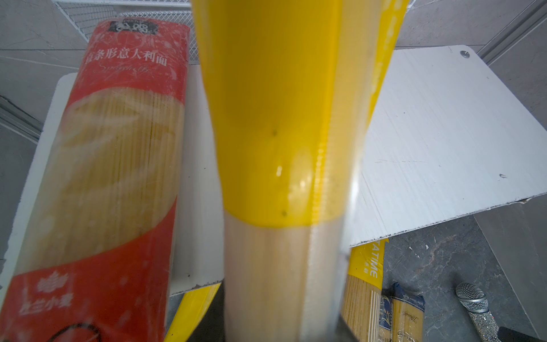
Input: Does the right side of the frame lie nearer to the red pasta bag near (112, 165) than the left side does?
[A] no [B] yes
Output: A
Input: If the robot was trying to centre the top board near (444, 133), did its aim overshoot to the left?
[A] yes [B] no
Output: A
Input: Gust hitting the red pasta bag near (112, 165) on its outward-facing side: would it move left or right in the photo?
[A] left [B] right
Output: B
